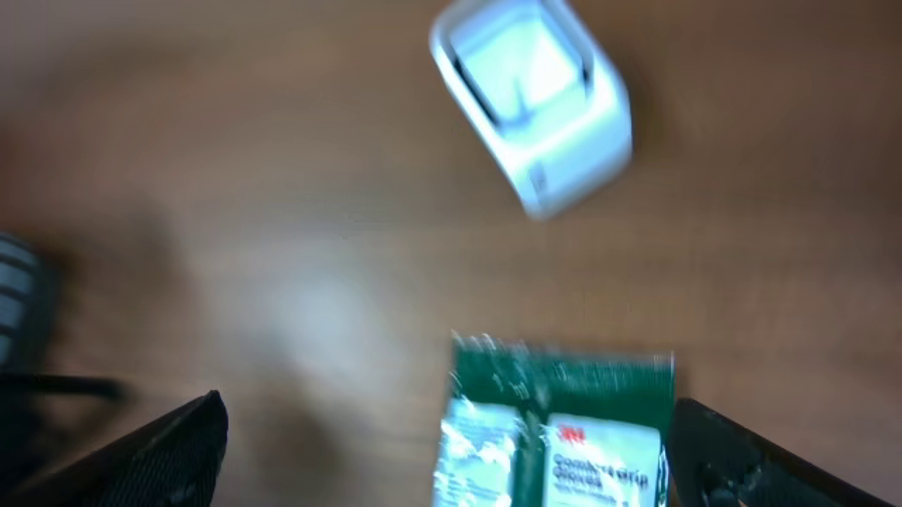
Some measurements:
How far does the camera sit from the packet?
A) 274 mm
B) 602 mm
A) 274 mm
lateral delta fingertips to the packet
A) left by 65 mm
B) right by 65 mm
B) right by 65 mm
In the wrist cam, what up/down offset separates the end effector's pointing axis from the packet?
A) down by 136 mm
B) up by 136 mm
A) down by 136 mm
